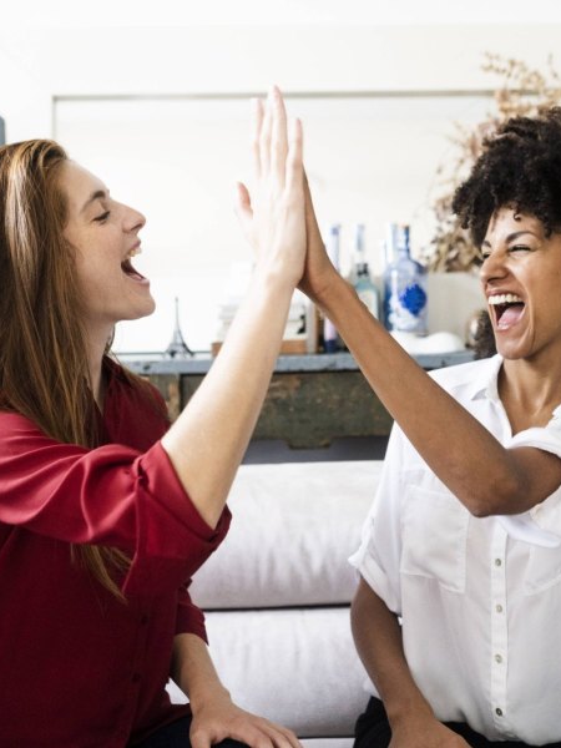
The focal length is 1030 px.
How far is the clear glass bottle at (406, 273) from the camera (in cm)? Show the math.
Edge pixels: (406, 225), (406, 333)
True span ≈ 32.7 cm
Apparent span = 333 - 225 = 108 px
Distance from the camera = focal length × true span / apparent span = 1030 × 32.7 / 108 = 311.9 cm
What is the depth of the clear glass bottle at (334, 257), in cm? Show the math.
Edge pixels: (331, 226), (332, 352)
True span ≈ 38.2 cm
Apparent span = √((332 - 331)² + (352 - 226)²) = 126 px
Distance from the camera = focal length × true span / apparent span = 1030 × 38.2 / 126 = 312.3 cm
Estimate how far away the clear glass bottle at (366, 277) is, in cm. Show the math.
Edge pixels: (357, 224), (376, 319)
True span ≈ 29.3 cm
Apparent span = √((376 - 357)² + (319 - 224)²) = 97 px
Distance from the camera = focal length × true span / apparent span = 1030 × 29.3 / 97 = 311.1 cm
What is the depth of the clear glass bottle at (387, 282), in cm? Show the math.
Edge pixels: (393, 223), (385, 327)
True span ≈ 32.7 cm
Apparent span = √((393 - 385)² + (327 - 223)²) = 104 px
Distance from the camera = focal length × true span / apparent span = 1030 × 32.7 / 104 = 323.9 cm
